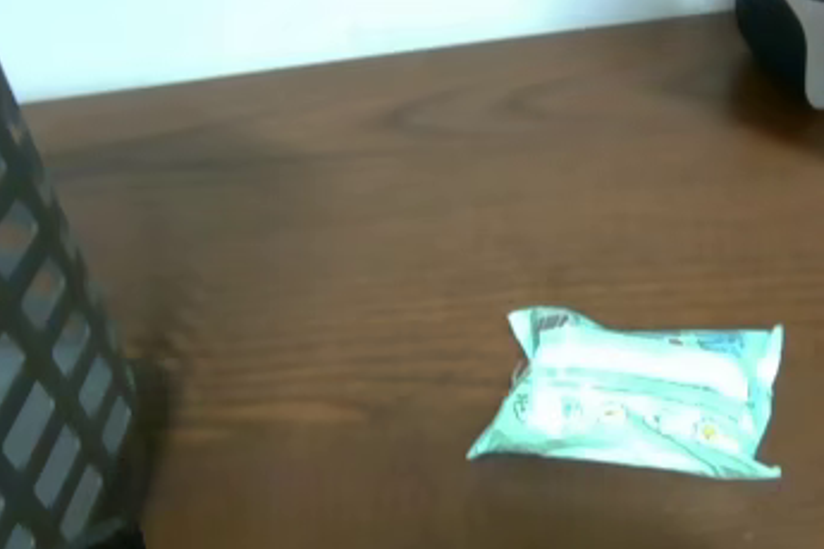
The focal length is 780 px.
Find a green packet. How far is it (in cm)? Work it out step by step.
Pixel: (643, 399)
Edge pixels: (513, 382), (770, 404)
Apparent span = sqrt((770 - 513)**2 + (404 - 382)**2) = 258 px
Physical span ~ 10.9 cm
Distance = focal length * physical span / apparent span = 780 * 10.9 / 258 = 33.0 cm
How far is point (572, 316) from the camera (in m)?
0.35
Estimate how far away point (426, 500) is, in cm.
31.6
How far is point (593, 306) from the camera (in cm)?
38.6
